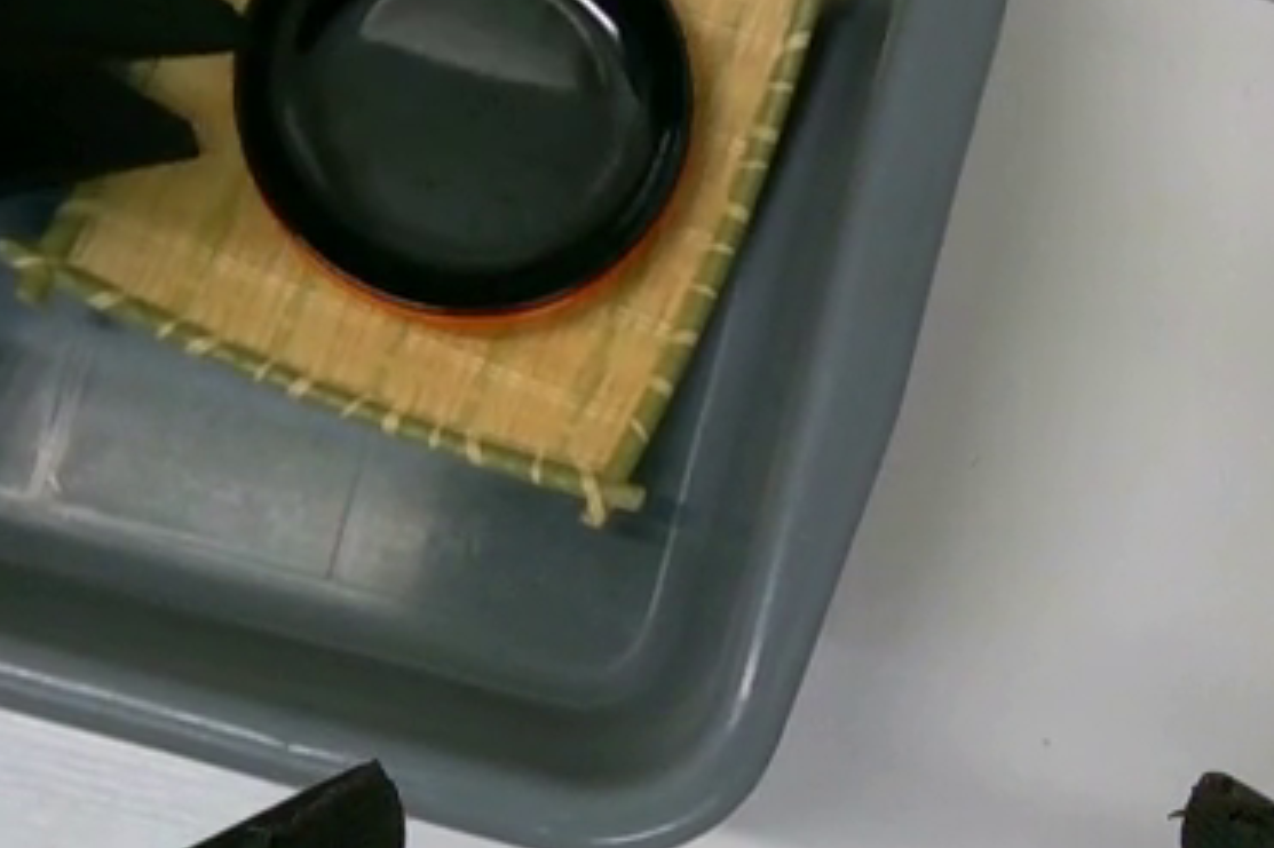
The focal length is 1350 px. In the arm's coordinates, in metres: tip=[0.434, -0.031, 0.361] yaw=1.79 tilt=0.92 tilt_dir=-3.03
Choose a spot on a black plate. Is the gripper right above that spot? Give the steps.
Black plate: pixel (461, 63)
Going straight down, the gripper lands at: (717, 730)
Gap right in the picture ≈ -0.086 m
Gap up in the picture ≈ 0.225 m
Picture right, in the arm's axes = (cos(yaw), sin(yaw)) = (cos(1.79), sin(1.79)) = (-0.217, 0.976)
Picture up, in the arm's axes = (-sin(yaw), cos(yaw)) = (-0.976, -0.217)
Move = gap right * picture right + gap up * picture up = -0.086 * (-0.217, 0.976) + 0.225 * (-0.976, -0.217) = (-0.201, -0.133) m
Goal = tip + move = (0.434, -0.031) + (-0.201, -0.133) = (0.233, -0.164) m
Distance to move = sqrt((-0.201)^2 + (-0.133)^2) = 0.241 m
Lined up (within 0.02 m)? 0.241 >= 0.02, so no
